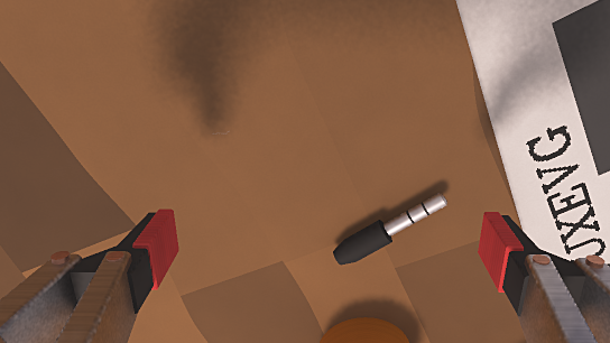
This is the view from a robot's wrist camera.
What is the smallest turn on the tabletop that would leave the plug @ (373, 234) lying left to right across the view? 36°
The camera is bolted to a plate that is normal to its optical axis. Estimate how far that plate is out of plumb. 64°
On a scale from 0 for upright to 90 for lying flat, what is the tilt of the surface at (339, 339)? 0°
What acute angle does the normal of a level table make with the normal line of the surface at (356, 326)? 90°
